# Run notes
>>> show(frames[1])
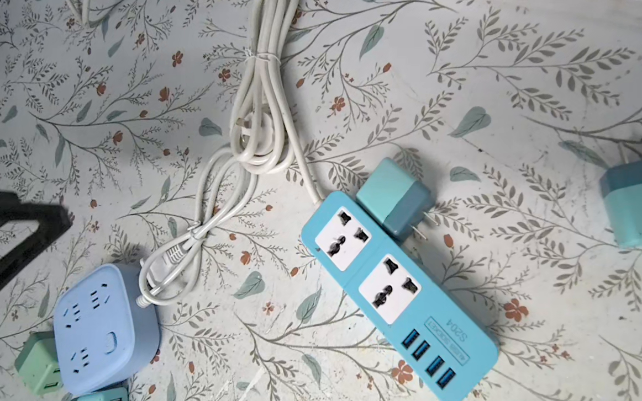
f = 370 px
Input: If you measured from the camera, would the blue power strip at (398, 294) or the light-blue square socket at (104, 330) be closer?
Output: The blue power strip is in front.
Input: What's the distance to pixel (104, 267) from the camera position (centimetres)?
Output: Roughly 38.3 cm.
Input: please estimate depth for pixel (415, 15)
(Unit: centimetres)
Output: 32.1 cm.
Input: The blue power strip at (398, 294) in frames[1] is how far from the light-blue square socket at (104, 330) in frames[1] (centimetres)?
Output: Looks like 28.1 cm.
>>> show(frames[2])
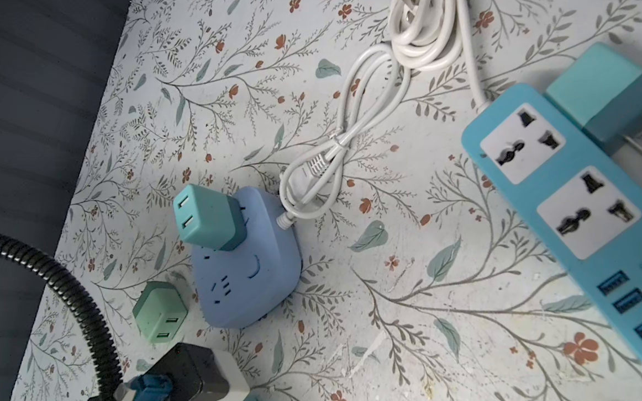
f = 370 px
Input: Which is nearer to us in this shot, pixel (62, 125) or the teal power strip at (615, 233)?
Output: Pretty sure it's the teal power strip at (615, 233).
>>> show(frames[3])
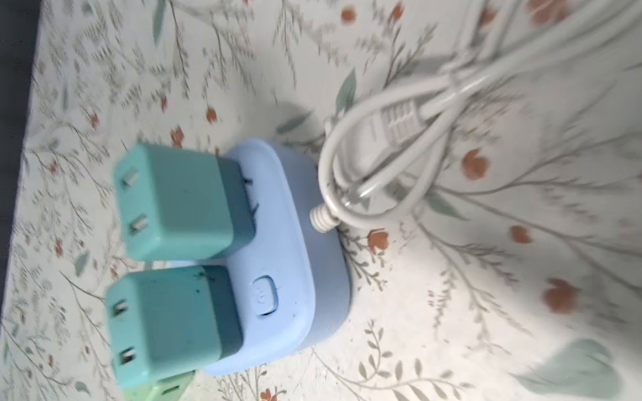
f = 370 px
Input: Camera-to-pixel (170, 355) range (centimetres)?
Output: I'd say 14.8 cm.
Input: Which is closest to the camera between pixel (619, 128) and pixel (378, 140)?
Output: I'd say pixel (619, 128).
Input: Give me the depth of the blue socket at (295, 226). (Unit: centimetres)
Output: It's about 16.0 cm away.
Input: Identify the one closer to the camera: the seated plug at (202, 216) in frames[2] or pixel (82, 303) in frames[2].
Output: It looks like pixel (82, 303) in frames[2] is nearer.
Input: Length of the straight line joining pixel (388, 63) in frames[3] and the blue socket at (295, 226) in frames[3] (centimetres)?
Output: The distance is about 8.2 cm.
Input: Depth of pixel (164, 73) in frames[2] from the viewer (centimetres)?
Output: It's roughly 54.5 cm from the lens.
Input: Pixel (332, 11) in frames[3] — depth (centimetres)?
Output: Around 19.7 cm.
